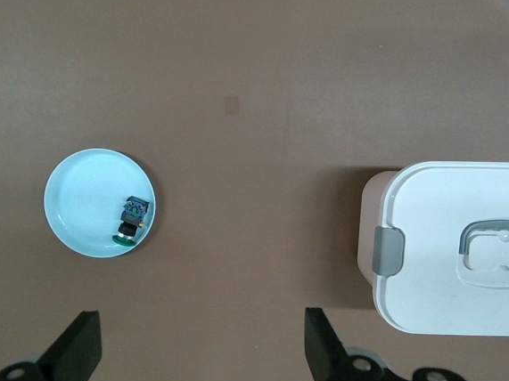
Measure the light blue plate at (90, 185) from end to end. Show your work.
True size ≈ 17.9 cm
Edges: (45, 197), (154, 208)
Apparent size = sqrt((154 - 45)^2 + (208 - 197)^2) = 110 px
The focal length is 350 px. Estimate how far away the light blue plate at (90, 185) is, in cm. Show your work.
Distance from the camera = focal length * true size / apparent size = 350 * 17.9 / 110 = 57.0 cm
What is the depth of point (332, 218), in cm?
59.9
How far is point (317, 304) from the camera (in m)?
0.62
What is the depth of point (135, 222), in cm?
55.3
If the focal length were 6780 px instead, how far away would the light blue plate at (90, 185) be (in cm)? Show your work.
Distance from the camera = focal length * true size / apparent size = 6780 * 17.9 / 110 = 1103.3 cm
